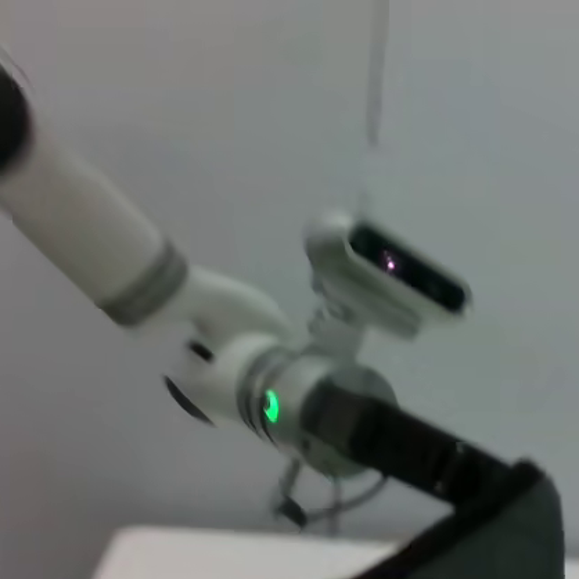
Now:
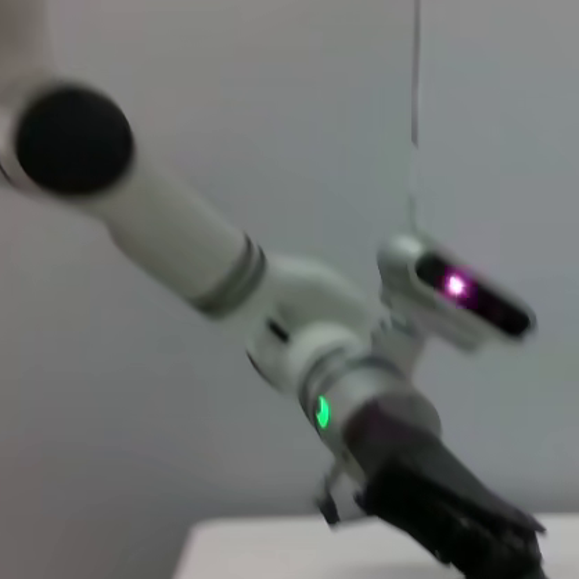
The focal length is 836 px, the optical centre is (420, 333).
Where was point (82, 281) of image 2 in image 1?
[14, 254]
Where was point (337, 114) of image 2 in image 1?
[297, 111]
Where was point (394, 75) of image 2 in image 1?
[360, 78]
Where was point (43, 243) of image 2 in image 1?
out of view
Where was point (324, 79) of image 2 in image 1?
[288, 74]
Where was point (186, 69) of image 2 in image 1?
[145, 48]
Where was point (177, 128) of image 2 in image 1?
[130, 107]
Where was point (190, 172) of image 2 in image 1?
[139, 154]
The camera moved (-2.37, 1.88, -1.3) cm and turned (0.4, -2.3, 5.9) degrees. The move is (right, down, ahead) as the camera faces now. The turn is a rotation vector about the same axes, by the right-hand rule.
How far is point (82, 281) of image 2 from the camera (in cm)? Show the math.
Same point in image 1: (14, 254)
Lens distortion: too large to triangulate
Estimated depth ~ 77.7 cm
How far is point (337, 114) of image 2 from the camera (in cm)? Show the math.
Same point in image 1: (297, 111)
Lens distortion: small
With the camera's turn undone = (297, 111) rotated by (-0.4, 2.3, -5.9) degrees = (310, 130)
Disparity in x = 310 - 337 = -27 px
Pixels from centre = 310 - 420 = -110 px
Depth = (focal length * move right - pixels from centre * move ahead) / disparity = (836 * (-2.37) - (-110) * (-1.3)) / (-27) = (-1981.32 - 143) / (-27) = -2124.32 / (-27) = 78.7 cm
